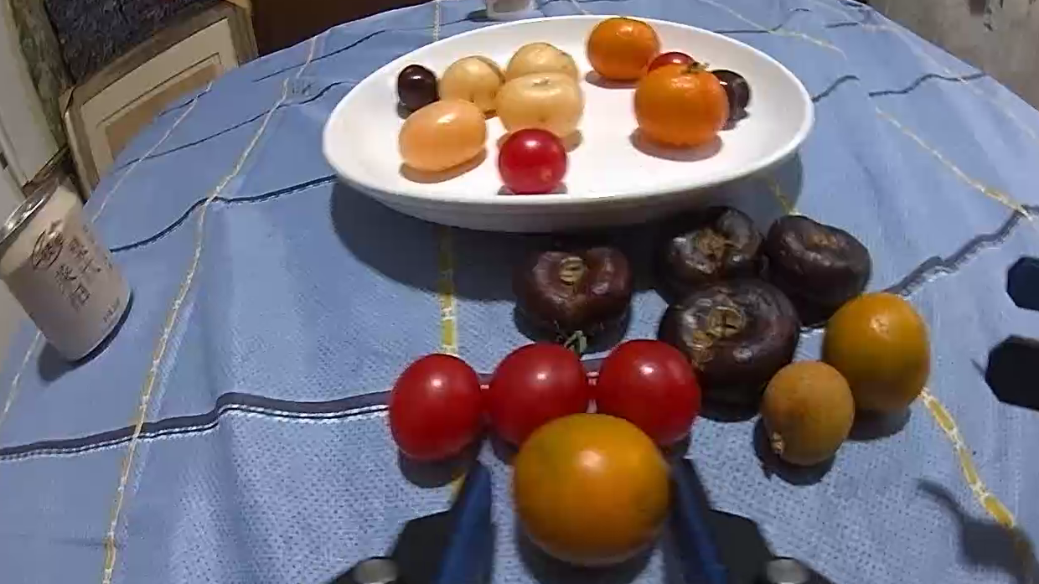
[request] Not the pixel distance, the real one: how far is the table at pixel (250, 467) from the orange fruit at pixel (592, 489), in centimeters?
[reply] Just about 12.0 cm.
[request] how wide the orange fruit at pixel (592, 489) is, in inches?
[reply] Close to 1.4 in.
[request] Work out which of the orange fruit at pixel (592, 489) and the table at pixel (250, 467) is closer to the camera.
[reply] the orange fruit
